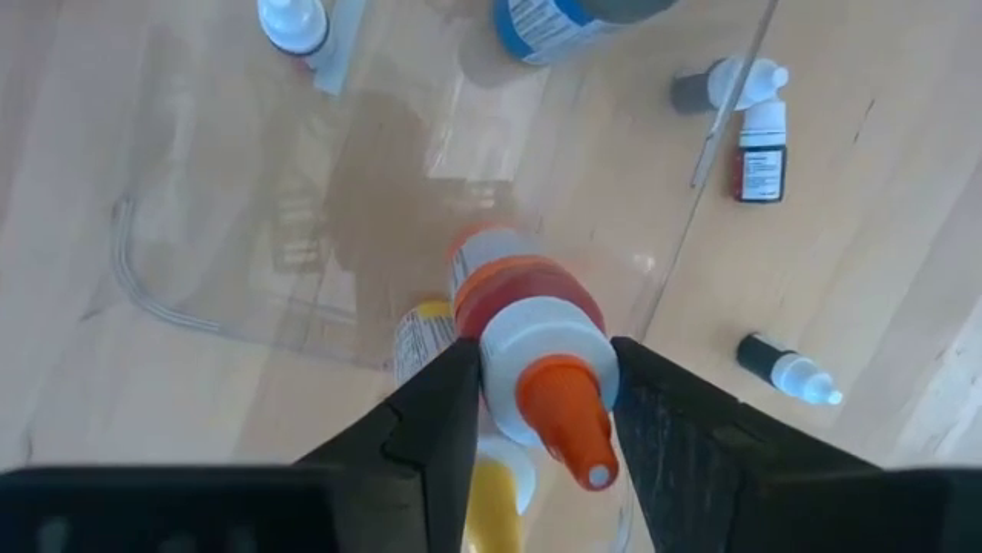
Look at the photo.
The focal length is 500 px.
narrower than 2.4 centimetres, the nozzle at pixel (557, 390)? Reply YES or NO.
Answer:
YES
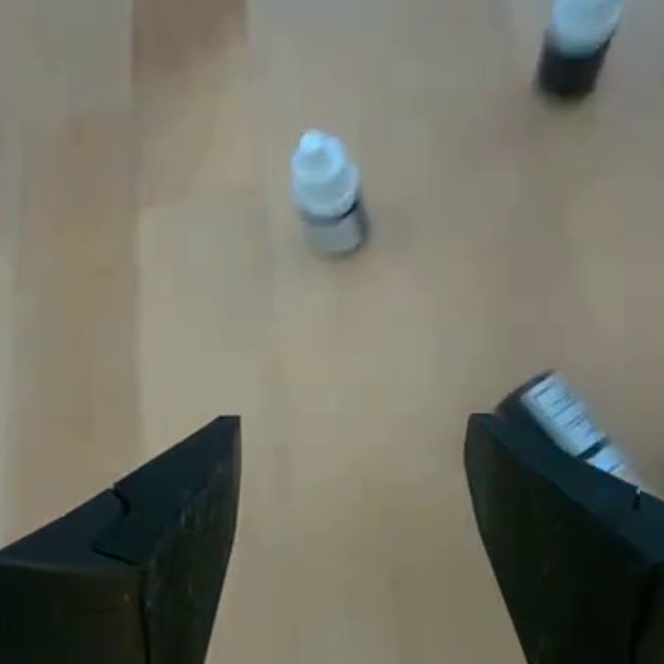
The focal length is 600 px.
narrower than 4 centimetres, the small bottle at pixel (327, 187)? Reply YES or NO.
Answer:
YES
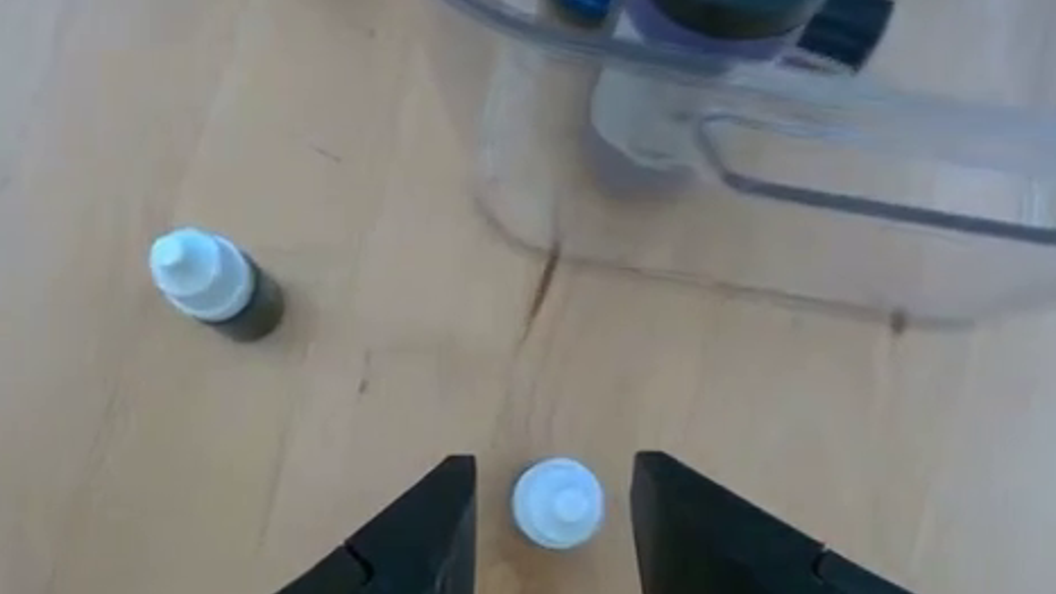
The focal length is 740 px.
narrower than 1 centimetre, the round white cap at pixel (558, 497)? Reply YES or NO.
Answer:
NO
